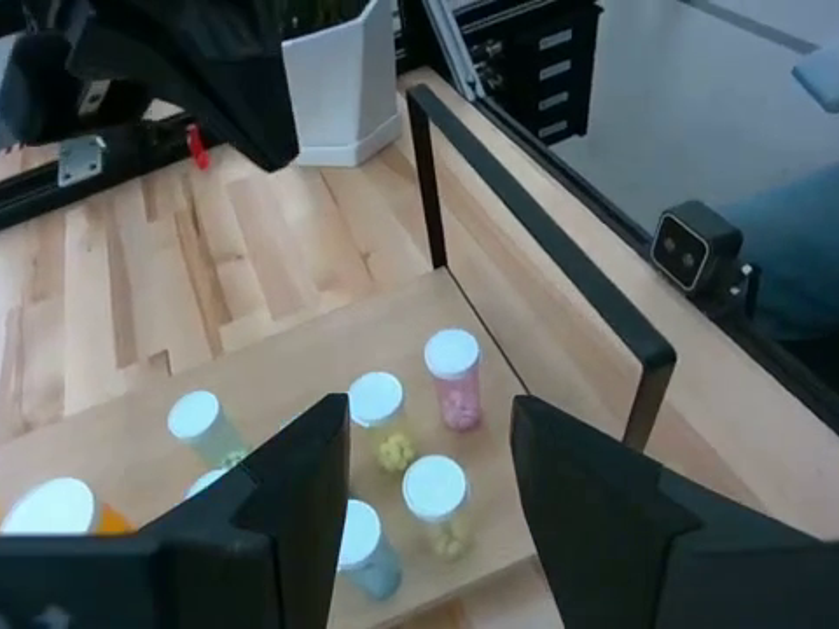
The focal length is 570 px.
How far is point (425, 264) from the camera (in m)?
0.47
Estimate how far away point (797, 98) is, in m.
1.75
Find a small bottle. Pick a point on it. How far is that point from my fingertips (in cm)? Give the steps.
Where the fingertips would meet: pixel (433, 418), depth ~ 11.0 cm
Small bottle: pixel (436, 483), depth ~ 23.2 cm
Ahead = object depth - fingertip depth = 23.2 - 11.0 = 12.2 cm
Right of the fingertips ~ 1.3 cm
Down from the fingertips ~ 4.8 cm
Straight-line distance = sqrt(ahead**2 + right**2 + down**2) = sqrt(12.2**2 + 1.3**2 + 4.8**2) = 13.2 cm
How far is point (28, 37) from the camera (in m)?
0.21
